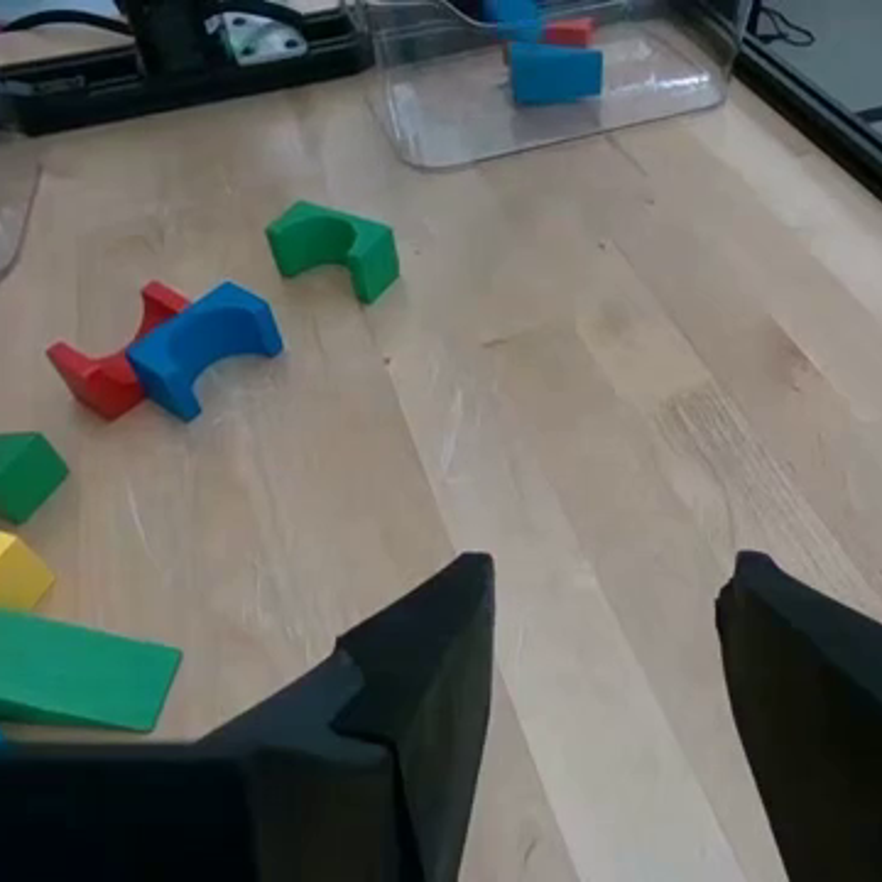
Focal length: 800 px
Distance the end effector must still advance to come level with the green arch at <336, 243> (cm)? It's 33.1 cm.
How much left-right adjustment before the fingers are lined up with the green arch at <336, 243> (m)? Something like 0.119 m left.
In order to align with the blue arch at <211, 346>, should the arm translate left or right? From what I can see, left.
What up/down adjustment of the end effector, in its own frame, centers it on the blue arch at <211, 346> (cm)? You'd move 3.2 cm down.
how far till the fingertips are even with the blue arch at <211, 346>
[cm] I'd say 26.6 cm.
